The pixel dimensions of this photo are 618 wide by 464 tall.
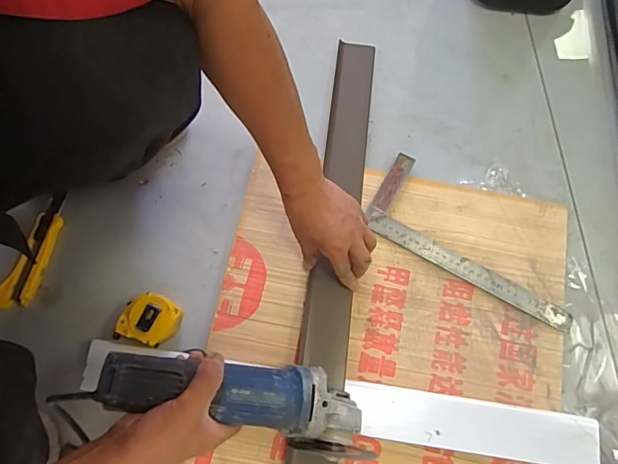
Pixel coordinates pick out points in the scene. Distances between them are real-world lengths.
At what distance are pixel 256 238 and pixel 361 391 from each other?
0.24 m

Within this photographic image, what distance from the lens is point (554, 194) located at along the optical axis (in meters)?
0.63

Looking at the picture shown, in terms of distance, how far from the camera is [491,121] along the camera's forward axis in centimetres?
66.2

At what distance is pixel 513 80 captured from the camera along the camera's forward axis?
0.70 metres

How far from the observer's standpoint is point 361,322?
0.56m

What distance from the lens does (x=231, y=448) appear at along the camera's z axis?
51.6cm

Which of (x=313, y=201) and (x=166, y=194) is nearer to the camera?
(x=313, y=201)

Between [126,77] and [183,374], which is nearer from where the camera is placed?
[126,77]

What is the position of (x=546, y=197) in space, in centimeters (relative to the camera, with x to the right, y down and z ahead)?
(34.1, -4.9, 62.8)

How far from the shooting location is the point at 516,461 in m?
0.52

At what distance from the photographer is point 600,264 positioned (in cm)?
61.1

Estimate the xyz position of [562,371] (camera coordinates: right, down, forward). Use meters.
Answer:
(0.320, 0.176, 0.550)

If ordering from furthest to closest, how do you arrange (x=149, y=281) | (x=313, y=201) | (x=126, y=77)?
(x=149, y=281), (x=313, y=201), (x=126, y=77)

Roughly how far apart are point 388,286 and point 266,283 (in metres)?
0.16

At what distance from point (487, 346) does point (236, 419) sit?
1.086ft

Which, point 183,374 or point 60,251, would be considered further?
point 60,251

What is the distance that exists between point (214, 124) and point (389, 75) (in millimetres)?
289

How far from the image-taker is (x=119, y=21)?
0.856 feet

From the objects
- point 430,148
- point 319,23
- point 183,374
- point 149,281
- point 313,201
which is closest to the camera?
point 183,374

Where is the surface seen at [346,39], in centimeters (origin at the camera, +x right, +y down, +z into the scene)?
(6.0, -31.3, 70.7)

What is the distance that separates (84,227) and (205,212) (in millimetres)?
169

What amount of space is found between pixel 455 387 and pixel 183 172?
18.52 inches

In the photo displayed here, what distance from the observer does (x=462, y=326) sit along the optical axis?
567 millimetres
